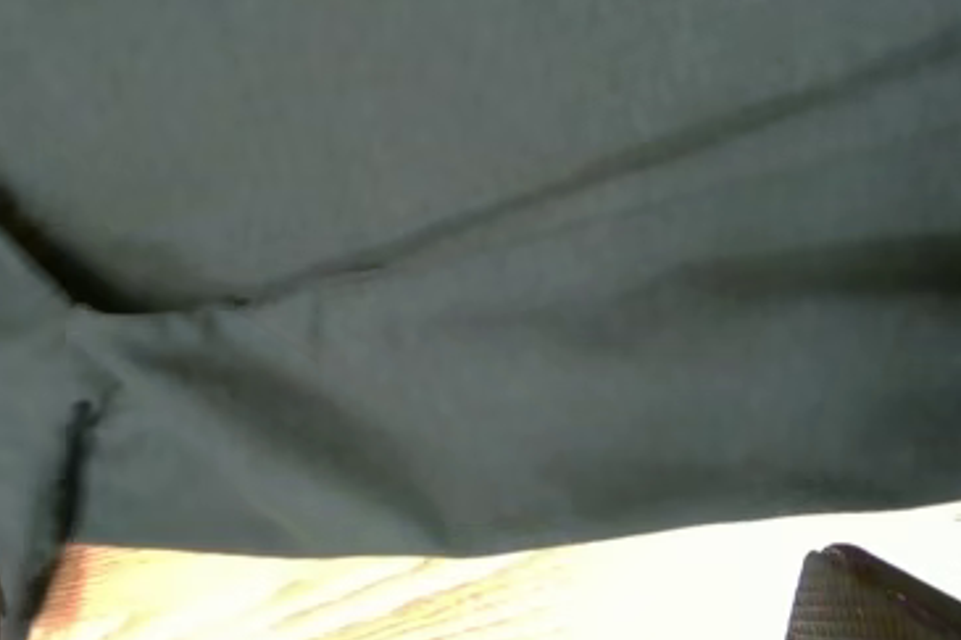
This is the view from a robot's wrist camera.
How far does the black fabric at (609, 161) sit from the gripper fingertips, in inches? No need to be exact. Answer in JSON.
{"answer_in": 7}
